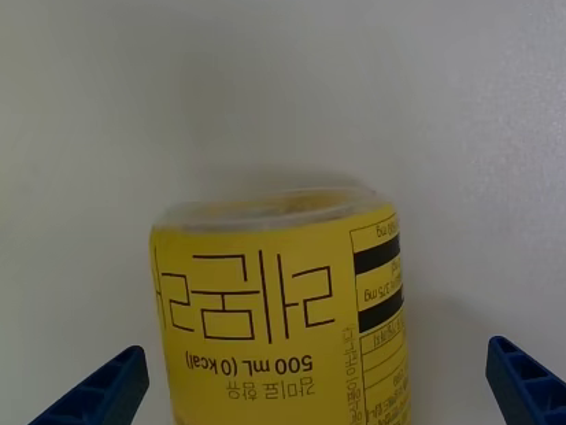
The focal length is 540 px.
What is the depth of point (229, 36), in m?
0.17
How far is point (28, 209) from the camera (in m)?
0.19
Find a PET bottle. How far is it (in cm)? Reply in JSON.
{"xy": [289, 407], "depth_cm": 11.5}
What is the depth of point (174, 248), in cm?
11.8
